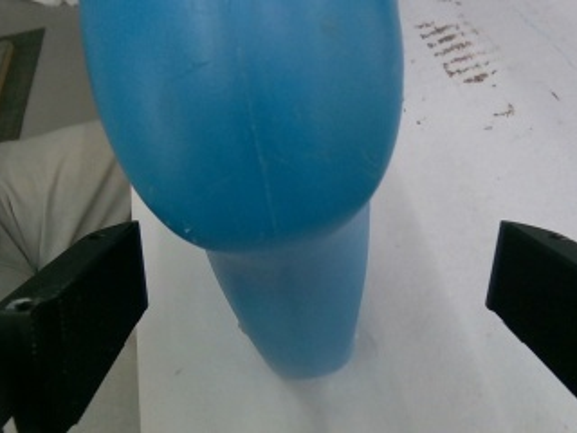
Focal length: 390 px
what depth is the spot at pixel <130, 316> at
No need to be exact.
Relative to the camera, the spot at pixel <130, 316> sits at a depth of 9 centimeters.
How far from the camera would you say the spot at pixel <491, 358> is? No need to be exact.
From the viewpoint of this photo, the spot at pixel <491, 358> is 18 centimeters away.
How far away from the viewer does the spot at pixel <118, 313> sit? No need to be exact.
Measured from the camera, the spot at pixel <118, 313> is 8 centimeters away.
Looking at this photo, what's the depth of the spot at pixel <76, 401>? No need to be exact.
The depth of the spot at pixel <76, 401> is 7 centimeters.
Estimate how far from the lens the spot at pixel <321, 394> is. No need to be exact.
In camera coordinates, the spot at pixel <321, 394> has a depth of 18 centimeters.
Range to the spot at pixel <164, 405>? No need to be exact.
The spot at pixel <164, 405> appears at a camera distance of 18 centimeters.
